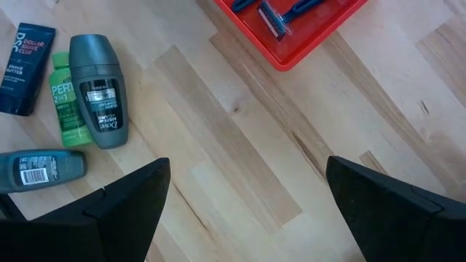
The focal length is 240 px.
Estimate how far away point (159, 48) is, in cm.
24.5
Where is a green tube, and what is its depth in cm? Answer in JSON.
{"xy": [65, 105], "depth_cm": 23.6}
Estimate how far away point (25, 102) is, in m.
0.253
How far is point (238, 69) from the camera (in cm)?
23.5
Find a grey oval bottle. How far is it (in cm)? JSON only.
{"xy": [98, 92], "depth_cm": 22.0}
